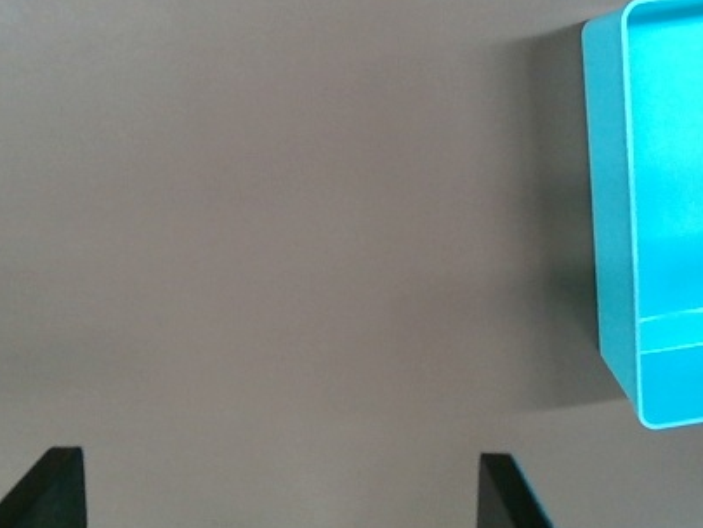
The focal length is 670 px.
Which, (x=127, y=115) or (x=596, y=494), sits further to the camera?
(x=596, y=494)

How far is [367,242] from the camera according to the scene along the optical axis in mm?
589

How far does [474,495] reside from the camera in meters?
0.67

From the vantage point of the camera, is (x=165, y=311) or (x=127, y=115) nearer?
(x=127, y=115)

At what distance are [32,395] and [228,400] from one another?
18.2 cm

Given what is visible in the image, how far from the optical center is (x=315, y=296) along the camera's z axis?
1.973 feet

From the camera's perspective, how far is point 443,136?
56.3 cm

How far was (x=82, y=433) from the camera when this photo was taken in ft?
2.08

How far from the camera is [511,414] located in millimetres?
643

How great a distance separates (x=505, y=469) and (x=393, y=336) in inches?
18.77

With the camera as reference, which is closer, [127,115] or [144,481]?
[127,115]

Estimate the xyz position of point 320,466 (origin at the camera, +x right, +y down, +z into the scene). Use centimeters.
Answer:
(-3.0, 19.2, 65.3)

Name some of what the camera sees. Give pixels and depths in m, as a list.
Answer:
- turquoise bin (606, 200): 0.544 m

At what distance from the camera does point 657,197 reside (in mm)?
585

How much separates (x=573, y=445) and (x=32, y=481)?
23.81 inches

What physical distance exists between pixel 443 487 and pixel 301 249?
0.900ft

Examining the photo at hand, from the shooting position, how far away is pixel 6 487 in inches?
25.54

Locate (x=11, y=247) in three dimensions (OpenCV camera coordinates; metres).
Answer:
(-0.298, -0.014, 0.578)
